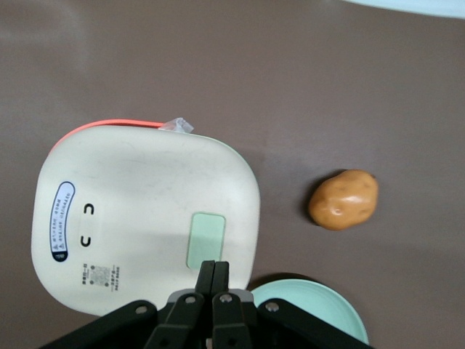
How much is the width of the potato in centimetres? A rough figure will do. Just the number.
6

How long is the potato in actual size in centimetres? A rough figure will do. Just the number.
9

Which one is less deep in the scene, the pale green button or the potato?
pale green button

